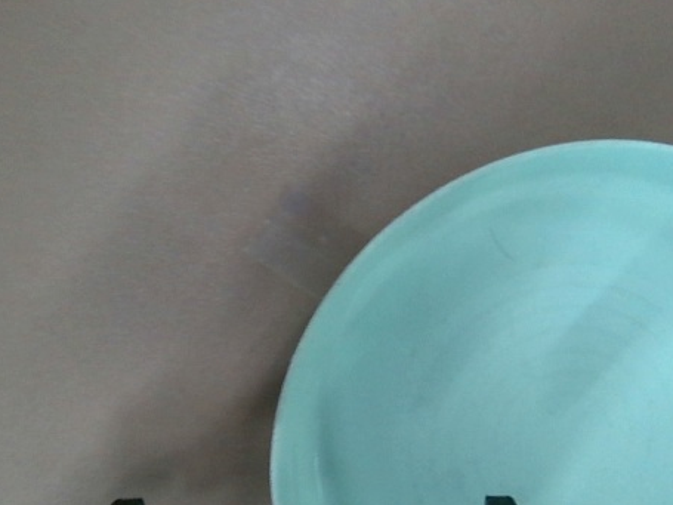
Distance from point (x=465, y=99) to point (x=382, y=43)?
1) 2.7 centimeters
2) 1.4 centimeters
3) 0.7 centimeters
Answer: 1) 2.7 centimeters
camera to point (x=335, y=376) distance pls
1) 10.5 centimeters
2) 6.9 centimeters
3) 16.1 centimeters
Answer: 3) 16.1 centimeters
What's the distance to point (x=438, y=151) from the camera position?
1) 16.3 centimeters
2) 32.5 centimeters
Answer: 1) 16.3 centimeters
